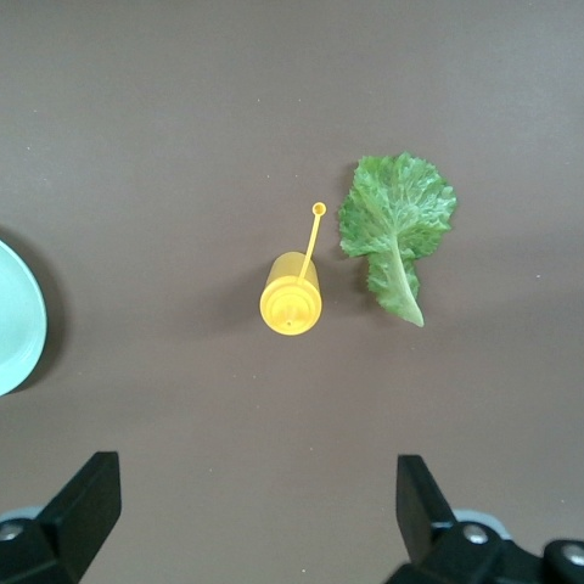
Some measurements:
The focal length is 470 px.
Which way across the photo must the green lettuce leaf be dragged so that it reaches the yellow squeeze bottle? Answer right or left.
Left
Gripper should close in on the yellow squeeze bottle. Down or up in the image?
Up
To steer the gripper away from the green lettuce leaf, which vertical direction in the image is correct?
Down
